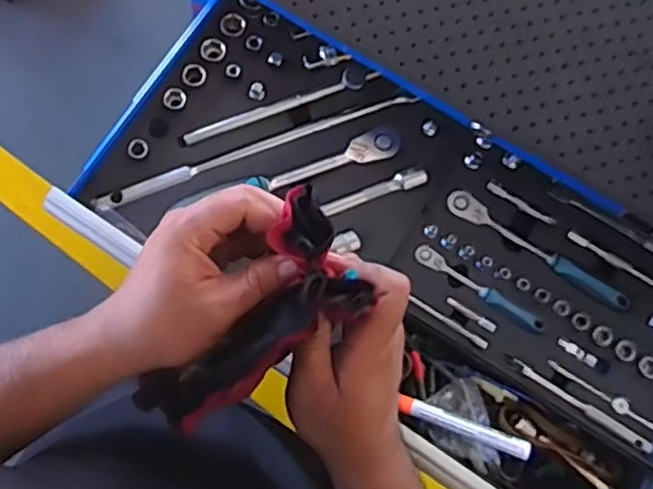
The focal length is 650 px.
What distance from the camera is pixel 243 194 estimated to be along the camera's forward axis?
0.37m

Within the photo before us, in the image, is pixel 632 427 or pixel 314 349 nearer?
pixel 314 349

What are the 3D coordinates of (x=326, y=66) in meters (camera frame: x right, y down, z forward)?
(-0.002, -0.186, 0.673)

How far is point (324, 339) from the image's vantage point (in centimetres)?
39.0

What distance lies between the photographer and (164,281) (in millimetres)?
364

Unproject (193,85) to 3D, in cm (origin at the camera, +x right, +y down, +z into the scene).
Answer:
(-13.5, -16.2, 63.8)

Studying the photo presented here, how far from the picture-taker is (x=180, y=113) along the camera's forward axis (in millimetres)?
635

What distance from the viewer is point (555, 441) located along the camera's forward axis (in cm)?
66.0

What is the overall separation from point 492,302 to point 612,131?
0.19 metres

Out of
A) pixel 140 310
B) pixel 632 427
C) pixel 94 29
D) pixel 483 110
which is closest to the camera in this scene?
pixel 140 310

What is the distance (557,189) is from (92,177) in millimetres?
461

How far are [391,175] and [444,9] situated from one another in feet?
0.54

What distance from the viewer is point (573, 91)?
61.5 cm

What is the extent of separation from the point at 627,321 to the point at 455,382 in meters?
0.17

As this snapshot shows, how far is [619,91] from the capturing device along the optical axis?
622mm

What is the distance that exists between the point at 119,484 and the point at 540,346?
438mm

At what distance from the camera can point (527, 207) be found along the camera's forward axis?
2.240 feet

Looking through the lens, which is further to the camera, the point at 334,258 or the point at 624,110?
the point at 624,110

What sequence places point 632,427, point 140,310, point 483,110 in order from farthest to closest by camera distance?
1. point 632,427
2. point 483,110
3. point 140,310

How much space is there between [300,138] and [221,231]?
0.994ft

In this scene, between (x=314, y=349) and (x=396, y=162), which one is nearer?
(x=314, y=349)

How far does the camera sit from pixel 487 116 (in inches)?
23.74

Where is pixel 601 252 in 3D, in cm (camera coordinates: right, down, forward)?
(26.2, 0.4, 68.8)
